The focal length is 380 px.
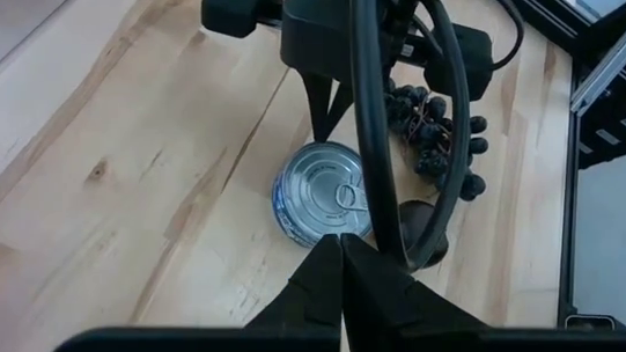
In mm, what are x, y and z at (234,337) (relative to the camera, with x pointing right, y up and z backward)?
(-7, -15, -34)

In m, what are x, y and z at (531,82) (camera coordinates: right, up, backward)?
(0.295, 0.126, -0.509)

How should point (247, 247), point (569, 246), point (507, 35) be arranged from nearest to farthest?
point (247, 247) < point (569, 246) < point (507, 35)

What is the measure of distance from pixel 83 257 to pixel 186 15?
221 mm

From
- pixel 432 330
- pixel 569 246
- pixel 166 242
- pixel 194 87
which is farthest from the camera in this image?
pixel 569 246

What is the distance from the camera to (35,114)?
0.26 m

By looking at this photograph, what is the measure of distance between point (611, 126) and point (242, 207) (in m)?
0.66

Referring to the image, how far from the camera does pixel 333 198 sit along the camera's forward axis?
0.30 metres

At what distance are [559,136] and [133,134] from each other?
50.6cm

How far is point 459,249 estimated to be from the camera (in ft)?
1.21

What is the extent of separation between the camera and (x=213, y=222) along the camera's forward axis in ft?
0.93

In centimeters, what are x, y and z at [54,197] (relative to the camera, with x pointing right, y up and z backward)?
(-17.4, -1.4, -24.7)

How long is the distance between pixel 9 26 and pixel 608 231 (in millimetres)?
2366

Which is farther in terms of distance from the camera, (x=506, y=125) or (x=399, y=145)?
(x=506, y=125)

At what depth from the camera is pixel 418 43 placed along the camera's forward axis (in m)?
0.23

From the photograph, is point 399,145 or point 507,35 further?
point 507,35

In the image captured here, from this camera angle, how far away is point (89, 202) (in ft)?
0.83

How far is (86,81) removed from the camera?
0.920ft

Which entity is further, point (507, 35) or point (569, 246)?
point (507, 35)

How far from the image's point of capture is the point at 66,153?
0.850ft

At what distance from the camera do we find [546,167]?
46.2cm

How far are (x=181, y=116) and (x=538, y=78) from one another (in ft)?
1.57

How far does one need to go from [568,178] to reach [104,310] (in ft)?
1.70
